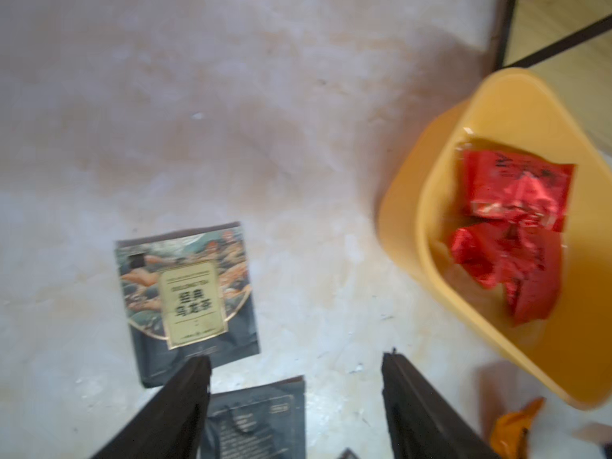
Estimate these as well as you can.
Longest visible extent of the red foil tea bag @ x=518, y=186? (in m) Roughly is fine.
0.09 m.
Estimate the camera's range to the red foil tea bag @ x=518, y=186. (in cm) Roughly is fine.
23 cm.
